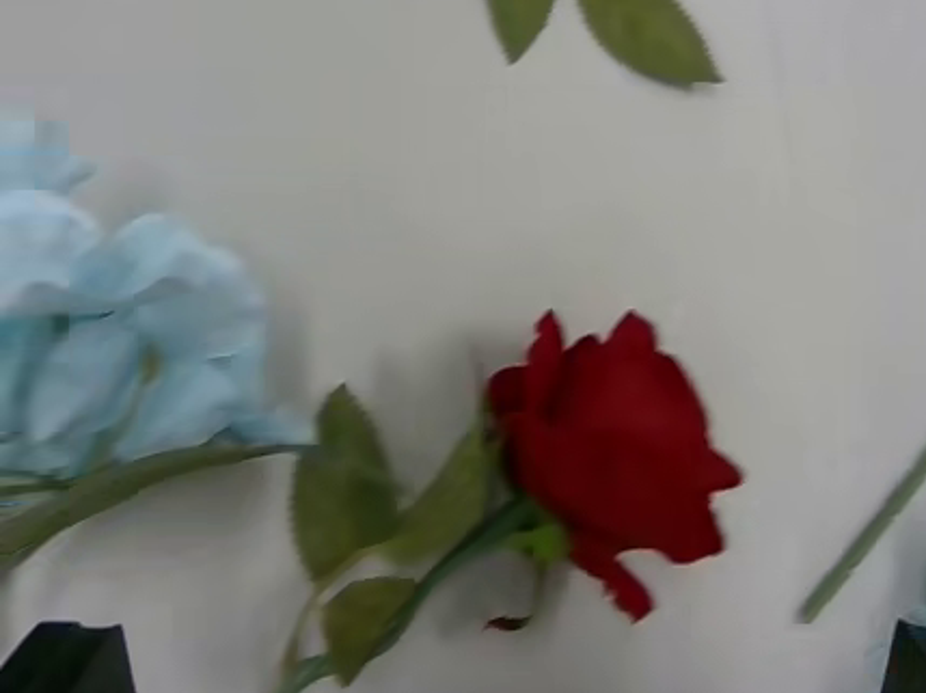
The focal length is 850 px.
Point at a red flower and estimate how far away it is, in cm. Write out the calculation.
Location: (620, 443)
Opposite edges: (535, 342), (699, 558)
Span in pixels = sqrt((699 - 535)^2 + (558 - 342)^2) = 271 px
Real span: about 8.1 cm
Distance from the camera = focal length * real span / span in pixels = 850 * 8.1 / 271 = 25.4 cm
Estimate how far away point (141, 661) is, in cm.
23.6
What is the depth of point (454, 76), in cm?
30.7
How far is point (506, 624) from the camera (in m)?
0.28
